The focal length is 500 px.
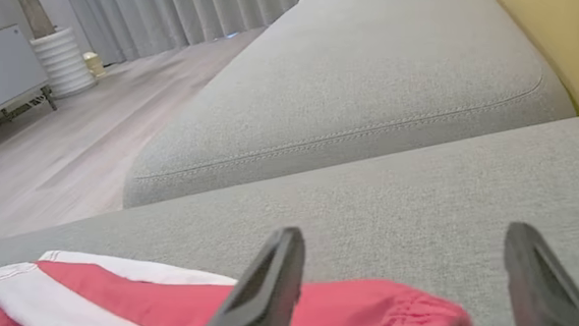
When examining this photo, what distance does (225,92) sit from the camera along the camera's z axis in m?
0.753

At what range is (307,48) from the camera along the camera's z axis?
802mm

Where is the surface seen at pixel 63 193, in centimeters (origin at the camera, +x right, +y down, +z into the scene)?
(-72.1, 10.4, 181.2)

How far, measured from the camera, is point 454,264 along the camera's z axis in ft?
0.721

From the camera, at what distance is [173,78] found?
2.985 metres

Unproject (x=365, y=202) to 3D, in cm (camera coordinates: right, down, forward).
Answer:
(4.7, 2.4, 30.8)

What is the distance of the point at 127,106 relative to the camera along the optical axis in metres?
2.691

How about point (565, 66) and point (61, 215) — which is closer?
point (565, 66)

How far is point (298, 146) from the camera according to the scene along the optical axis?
0.577 metres

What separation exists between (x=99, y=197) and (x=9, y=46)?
1752 millimetres

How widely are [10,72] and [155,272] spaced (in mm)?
3039

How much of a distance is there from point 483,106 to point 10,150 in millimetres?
2573

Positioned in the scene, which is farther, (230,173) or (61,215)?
(61,215)

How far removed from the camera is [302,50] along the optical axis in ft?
2.663

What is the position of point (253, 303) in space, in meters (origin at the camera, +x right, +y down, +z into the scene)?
(-0.006, 0.024, 0.089)

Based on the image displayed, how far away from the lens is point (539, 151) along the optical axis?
0.975 ft

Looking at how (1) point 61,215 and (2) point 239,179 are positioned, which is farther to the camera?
(1) point 61,215

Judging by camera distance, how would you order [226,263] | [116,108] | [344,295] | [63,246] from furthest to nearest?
1. [116,108]
2. [63,246]
3. [226,263]
4. [344,295]

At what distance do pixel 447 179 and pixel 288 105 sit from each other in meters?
0.355

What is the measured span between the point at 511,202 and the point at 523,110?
29.9 centimetres

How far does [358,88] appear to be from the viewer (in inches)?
23.82

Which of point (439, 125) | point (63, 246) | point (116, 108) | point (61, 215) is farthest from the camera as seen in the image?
point (116, 108)

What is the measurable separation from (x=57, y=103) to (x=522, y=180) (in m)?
3.468
